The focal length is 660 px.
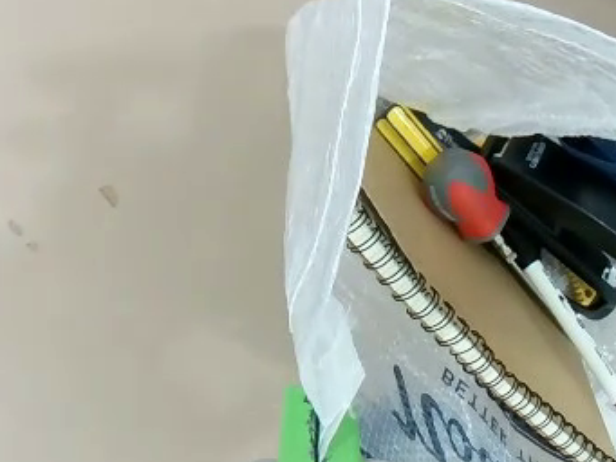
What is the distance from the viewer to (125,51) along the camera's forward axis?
33.0cm

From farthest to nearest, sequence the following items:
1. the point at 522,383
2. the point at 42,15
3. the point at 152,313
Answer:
1. the point at 152,313
2. the point at 42,15
3. the point at 522,383

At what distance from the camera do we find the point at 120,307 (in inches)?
14.24

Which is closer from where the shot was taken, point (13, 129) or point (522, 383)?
point (522, 383)

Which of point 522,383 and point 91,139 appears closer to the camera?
point 522,383

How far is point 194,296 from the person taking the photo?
364 millimetres

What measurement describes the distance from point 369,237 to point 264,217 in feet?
0.516

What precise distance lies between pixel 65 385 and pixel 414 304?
25.2 cm

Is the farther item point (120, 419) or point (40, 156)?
point (120, 419)

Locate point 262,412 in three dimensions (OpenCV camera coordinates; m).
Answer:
(-0.028, 0.109, 0.383)

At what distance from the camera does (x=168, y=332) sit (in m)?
0.367

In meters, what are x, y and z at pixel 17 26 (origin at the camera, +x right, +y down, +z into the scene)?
(-0.158, -0.111, 0.321)

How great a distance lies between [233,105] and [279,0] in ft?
0.198

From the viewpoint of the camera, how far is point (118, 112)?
337mm

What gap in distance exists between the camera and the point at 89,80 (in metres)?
0.332

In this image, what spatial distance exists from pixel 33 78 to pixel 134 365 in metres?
0.173

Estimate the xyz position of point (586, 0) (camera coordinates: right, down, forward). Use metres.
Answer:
(0.159, -0.134, 0.339)

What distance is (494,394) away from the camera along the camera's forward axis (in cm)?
22.3

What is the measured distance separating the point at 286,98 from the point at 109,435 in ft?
0.751

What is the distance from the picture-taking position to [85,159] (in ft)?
1.120

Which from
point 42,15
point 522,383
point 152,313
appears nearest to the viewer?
point 522,383

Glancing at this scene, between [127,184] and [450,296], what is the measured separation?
0.197 m

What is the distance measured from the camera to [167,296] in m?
0.362
